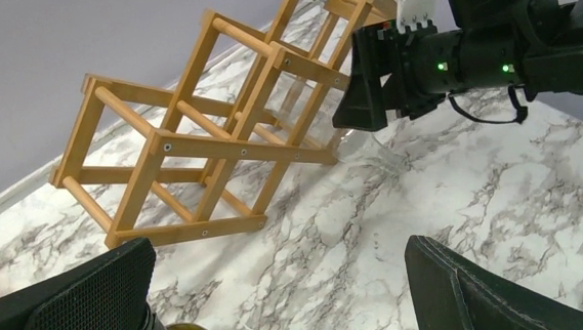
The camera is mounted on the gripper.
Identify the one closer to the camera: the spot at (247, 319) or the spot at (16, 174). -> spot at (247, 319)
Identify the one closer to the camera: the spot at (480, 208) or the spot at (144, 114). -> spot at (480, 208)
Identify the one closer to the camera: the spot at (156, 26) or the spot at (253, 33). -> spot at (253, 33)
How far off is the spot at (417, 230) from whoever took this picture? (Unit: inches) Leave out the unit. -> 23
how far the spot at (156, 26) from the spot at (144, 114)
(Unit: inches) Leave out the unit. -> 6
